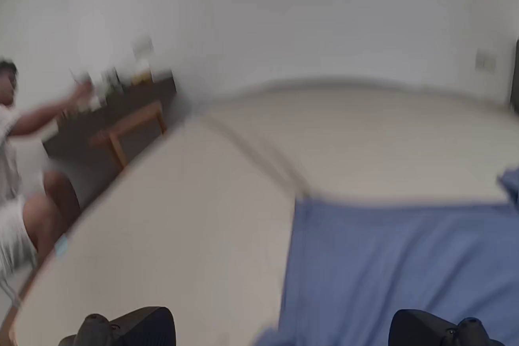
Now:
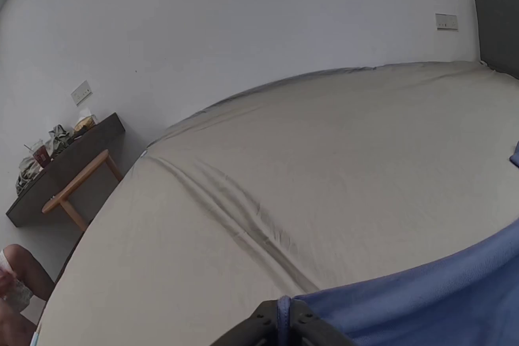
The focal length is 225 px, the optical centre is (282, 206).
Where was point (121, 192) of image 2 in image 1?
[173, 137]
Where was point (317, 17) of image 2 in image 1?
[372, 31]
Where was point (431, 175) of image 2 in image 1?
[428, 171]
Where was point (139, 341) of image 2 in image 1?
[189, 234]
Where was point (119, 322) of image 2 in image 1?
[171, 222]
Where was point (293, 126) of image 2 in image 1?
[333, 117]
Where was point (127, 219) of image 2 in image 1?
[182, 156]
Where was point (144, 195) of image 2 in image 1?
[199, 142]
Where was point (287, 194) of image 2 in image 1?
[323, 160]
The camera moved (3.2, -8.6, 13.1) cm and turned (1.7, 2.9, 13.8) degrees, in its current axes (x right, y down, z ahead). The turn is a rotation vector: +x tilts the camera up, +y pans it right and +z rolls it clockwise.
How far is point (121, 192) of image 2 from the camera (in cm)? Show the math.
In image 1: (173, 137)
Lens distortion: too large to triangulate
Depth ≈ 64.4 cm
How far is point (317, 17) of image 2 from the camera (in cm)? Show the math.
In image 1: (372, 31)
Lens distortion: too large to triangulate
Depth ≈ 82.0 cm
